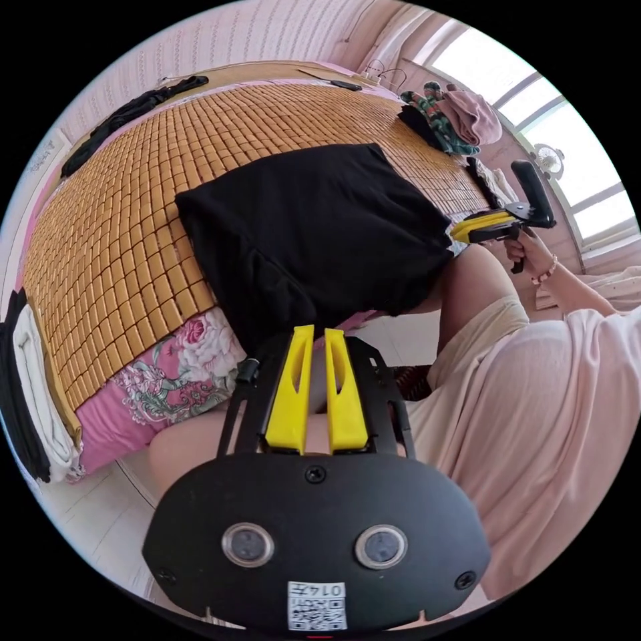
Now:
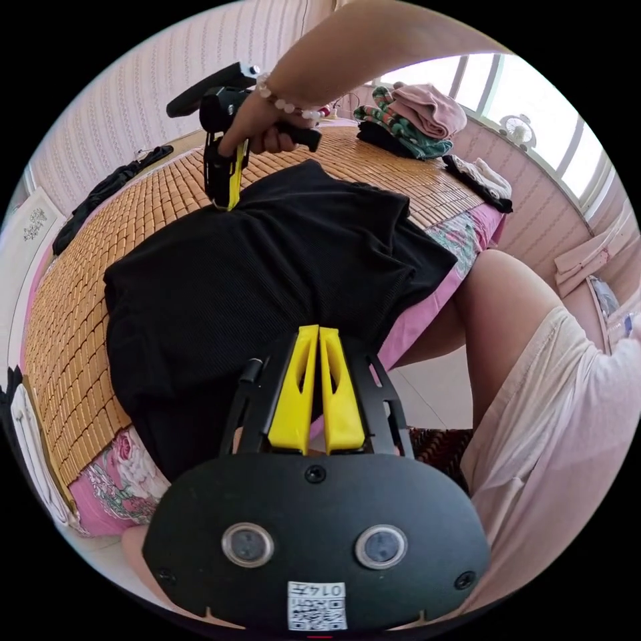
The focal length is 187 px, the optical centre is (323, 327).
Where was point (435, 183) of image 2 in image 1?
[452, 179]
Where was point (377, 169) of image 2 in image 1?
[410, 155]
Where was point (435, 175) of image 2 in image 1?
[455, 172]
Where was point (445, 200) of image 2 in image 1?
[456, 196]
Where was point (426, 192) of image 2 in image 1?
[443, 186]
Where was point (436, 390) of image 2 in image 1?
[407, 346]
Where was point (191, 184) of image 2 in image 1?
[247, 121]
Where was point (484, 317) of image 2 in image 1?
[459, 288]
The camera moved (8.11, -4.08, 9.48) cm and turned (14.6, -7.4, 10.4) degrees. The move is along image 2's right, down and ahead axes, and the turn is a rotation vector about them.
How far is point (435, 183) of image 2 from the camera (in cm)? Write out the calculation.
Match in image 1: (452, 179)
Lens distortion: too large to triangulate
Depth by eye ≈ 35.2 cm
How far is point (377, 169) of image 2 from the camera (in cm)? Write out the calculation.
Match in image 1: (410, 155)
Lens distortion: too large to triangulate
Depth by eye ≈ 32.9 cm
